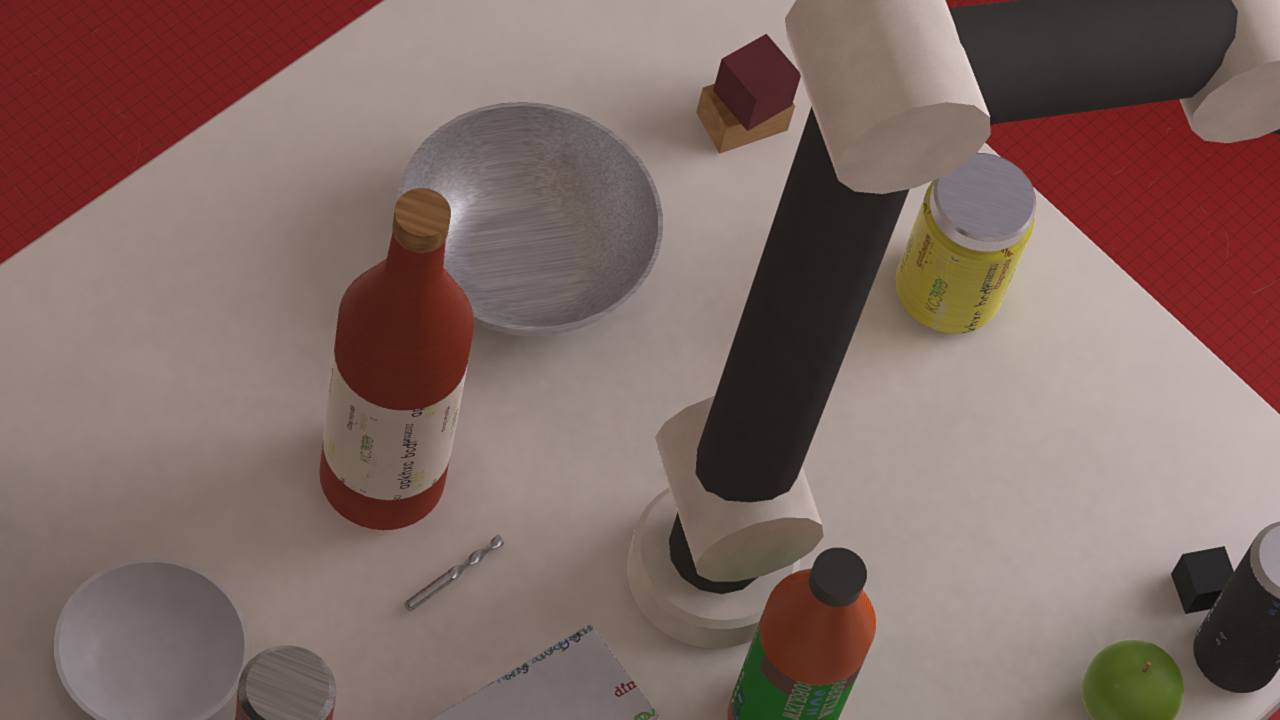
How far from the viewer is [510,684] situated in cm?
205.6

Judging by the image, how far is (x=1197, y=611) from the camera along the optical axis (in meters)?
2.224

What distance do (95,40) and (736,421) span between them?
1.493 meters

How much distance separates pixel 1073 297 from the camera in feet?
7.625

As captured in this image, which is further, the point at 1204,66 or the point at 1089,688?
the point at 1089,688

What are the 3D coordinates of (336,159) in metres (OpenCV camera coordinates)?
(-0.191, -0.126, 2.302)

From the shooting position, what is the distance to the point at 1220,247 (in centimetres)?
338.6

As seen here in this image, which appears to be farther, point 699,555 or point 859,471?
point 859,471

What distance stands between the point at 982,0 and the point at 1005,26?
1.760 metres

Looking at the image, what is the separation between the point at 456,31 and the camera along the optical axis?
7.747 ft

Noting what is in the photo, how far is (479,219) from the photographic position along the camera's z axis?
2.289 m

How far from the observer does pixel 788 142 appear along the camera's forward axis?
2.353m

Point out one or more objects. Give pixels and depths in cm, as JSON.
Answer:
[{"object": "cube", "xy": [1201, 578], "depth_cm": 220.5}, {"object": "bottle", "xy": [397, 375], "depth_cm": 201.7}]

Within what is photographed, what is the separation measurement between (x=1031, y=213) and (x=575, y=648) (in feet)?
1.304

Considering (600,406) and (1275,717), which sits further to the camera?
(1275,717)

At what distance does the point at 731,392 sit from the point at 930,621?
0.293m

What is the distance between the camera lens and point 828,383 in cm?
194.7

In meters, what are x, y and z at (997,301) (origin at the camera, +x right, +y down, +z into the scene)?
(0.222, -0.036, 2.277)
